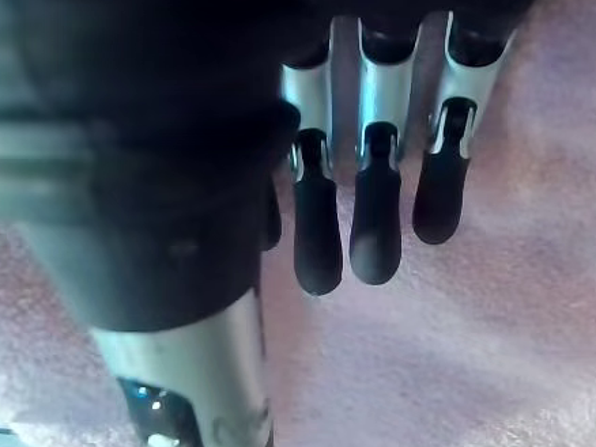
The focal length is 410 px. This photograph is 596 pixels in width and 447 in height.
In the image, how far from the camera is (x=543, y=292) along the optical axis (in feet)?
0.521

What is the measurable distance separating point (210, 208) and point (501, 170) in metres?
0.116

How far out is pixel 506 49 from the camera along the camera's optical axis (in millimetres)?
116

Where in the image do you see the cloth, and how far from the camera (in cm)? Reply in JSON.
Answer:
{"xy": [550, 280], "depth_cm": 15.7}

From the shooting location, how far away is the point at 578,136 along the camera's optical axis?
0.132 m

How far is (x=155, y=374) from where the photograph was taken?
0.258ft

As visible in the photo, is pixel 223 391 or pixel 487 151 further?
pixel 487 151

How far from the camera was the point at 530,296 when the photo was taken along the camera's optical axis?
16.0cm

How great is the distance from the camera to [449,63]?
0.117 meters

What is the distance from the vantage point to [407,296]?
0.162 metres

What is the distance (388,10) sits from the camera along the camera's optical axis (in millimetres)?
69

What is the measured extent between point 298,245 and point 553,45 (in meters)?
0.099

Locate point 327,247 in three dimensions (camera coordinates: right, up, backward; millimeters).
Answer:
(10, -8, -138)

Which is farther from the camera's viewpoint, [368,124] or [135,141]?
[368,124]

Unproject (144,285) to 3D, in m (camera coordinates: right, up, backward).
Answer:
(-0.024, -0.010, -0.066)

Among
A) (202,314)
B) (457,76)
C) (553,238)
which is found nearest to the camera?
(202,314)

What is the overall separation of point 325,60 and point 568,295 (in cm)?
13.3

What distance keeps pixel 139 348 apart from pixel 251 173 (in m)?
0.040
